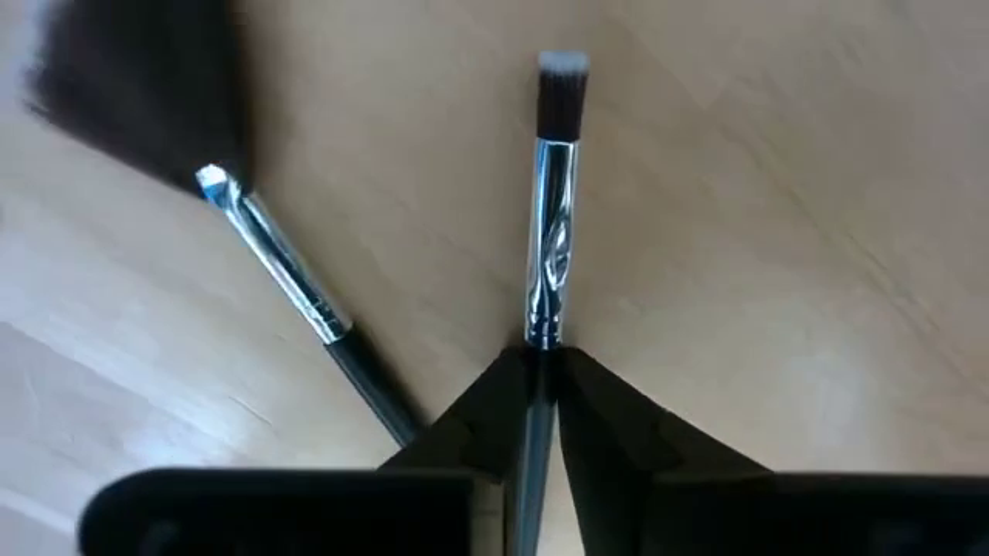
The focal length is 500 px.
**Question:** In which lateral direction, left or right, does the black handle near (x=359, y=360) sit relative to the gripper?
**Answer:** left

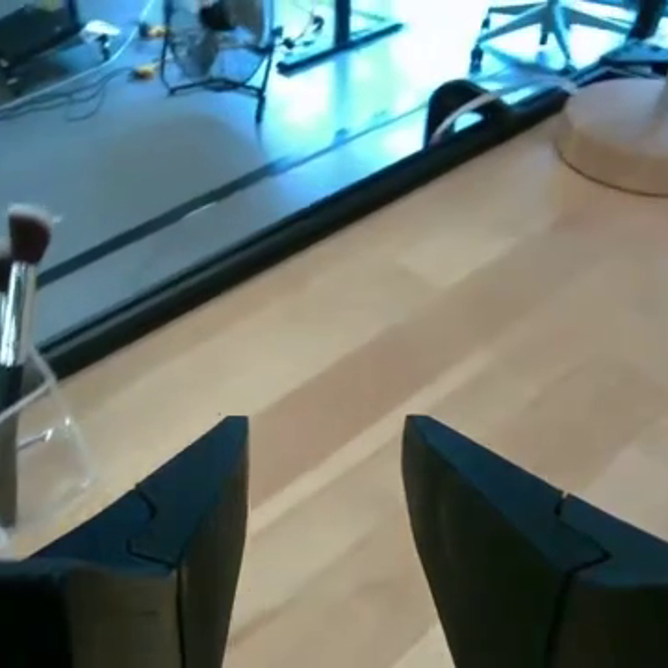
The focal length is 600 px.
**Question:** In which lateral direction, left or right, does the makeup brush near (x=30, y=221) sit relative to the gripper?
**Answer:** left

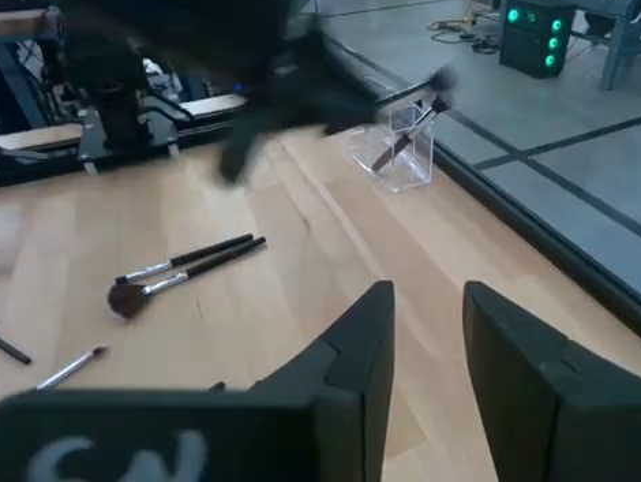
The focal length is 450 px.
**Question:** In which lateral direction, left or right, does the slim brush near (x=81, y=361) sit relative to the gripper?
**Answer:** left

